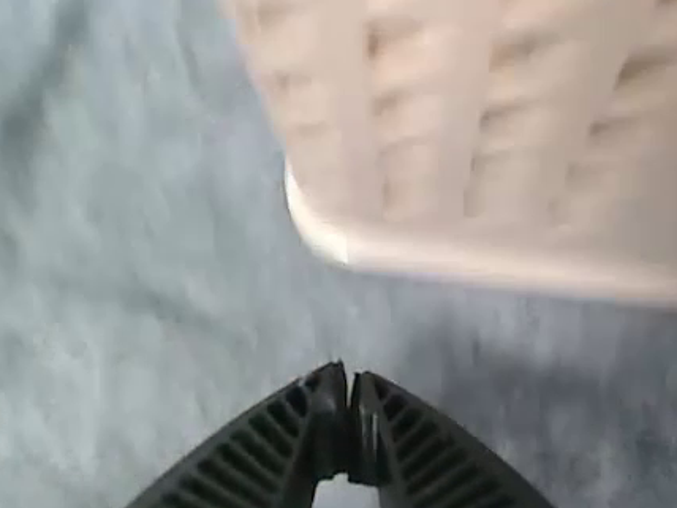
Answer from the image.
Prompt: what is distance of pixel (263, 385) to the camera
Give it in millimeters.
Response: 160

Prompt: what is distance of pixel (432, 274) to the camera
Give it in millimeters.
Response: 164

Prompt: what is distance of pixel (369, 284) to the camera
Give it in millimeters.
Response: 166

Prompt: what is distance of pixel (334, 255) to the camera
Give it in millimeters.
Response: 166

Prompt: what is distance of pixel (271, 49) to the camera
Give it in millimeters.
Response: 96

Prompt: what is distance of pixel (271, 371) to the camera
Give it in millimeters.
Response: 161

